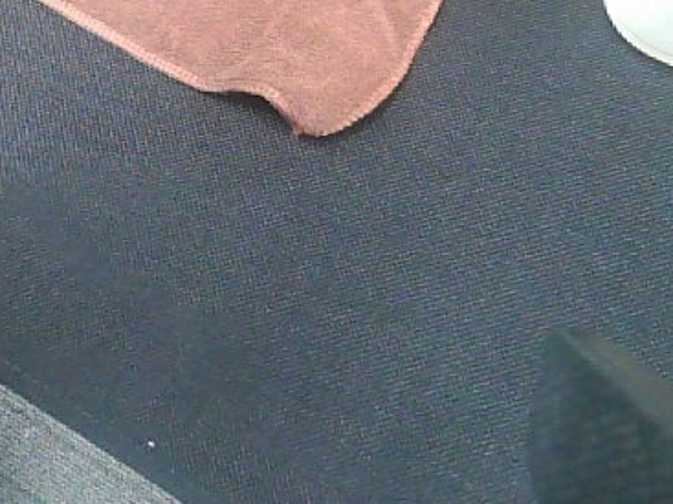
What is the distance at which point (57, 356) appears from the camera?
0.33 metres

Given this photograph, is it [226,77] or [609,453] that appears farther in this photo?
[226,77]

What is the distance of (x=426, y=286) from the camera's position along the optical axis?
0.34 meters

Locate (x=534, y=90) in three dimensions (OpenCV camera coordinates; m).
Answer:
(0.079, -0.065, 0.370)

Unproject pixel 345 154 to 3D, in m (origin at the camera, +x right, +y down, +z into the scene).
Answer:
(0.004, -0.038, 0.357)

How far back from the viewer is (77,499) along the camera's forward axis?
0.31m

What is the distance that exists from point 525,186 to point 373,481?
124mm

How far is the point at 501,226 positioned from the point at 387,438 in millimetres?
90

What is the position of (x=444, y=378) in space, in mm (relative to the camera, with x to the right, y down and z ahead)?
(37, 44, 334)

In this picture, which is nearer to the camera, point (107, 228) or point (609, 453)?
point (609, 453)

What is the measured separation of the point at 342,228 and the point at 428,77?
0.241ft

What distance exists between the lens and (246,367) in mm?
330

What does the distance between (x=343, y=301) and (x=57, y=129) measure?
13.0cm

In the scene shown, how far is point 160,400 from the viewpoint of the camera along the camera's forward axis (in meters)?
0.33

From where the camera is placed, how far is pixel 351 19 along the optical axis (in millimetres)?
373

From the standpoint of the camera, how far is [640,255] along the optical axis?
353 millimetres

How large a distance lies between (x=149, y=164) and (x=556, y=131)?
160 millimetres

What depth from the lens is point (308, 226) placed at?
34.7cm

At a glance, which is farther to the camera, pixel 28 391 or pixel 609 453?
pixel 28 391

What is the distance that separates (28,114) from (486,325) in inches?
7.59

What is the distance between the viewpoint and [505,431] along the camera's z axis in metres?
0.33
